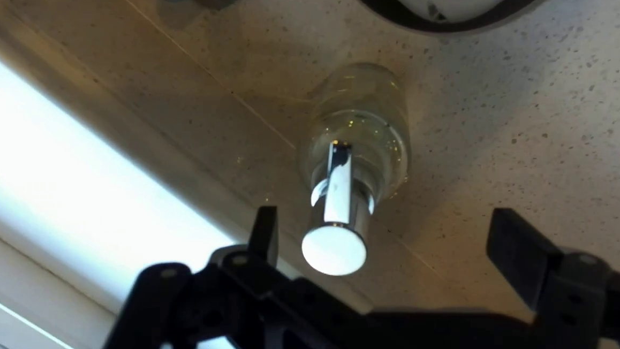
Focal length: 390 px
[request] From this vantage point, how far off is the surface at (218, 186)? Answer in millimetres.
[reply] Roughly 256 mm from the viewpoint.
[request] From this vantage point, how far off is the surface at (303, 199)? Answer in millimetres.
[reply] Roughly 319 mm from the viewpoint.
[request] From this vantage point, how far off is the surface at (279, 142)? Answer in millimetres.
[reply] Roughly 354 mm from the viewpoint.
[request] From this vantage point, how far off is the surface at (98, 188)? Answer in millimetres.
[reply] Roughly 202 mm from the viewpoint.
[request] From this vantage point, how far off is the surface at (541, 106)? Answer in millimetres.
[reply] Roughly 308 mm from the viewpoint.
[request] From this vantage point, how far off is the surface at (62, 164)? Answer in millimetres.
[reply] Roughly 198 mm from the viewpoint.
